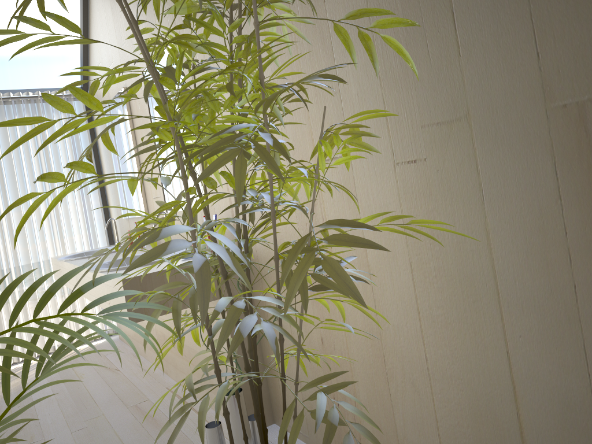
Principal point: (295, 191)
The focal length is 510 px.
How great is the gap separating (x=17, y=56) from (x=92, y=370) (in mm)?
12228

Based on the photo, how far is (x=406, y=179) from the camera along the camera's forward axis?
1344 mm

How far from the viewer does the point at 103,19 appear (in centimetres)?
365

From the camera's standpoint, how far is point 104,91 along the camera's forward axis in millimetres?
1123

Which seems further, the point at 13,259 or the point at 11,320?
the point at 13,259

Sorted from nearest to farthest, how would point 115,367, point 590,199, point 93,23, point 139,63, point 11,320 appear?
point 11,320
point 590,199
point 139,63
point 115,367
point 93,23

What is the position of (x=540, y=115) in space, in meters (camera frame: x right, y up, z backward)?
(0.48, 0.15, -1.00)

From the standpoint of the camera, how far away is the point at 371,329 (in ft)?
5.14

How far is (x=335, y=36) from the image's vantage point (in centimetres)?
150

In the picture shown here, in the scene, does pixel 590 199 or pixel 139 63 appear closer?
pixel 590 199

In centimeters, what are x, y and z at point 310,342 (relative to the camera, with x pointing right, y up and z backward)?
(5, -56, -189)

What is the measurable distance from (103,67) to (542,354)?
110 cm

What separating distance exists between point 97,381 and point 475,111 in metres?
3.01

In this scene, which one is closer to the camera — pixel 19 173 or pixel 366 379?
pixel 366 379

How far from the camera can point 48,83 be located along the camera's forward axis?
13.4 meters

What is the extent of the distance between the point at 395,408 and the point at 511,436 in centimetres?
41

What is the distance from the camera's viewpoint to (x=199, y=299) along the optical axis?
0.64m

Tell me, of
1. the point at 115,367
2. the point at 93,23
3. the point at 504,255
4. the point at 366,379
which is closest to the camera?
the point at 504,255

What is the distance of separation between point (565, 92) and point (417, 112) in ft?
1.24

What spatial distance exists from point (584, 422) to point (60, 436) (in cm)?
239

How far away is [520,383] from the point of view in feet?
3.74

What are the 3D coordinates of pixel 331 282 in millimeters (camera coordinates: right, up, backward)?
(64, -166, -928)

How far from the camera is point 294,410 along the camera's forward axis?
1.02 meters
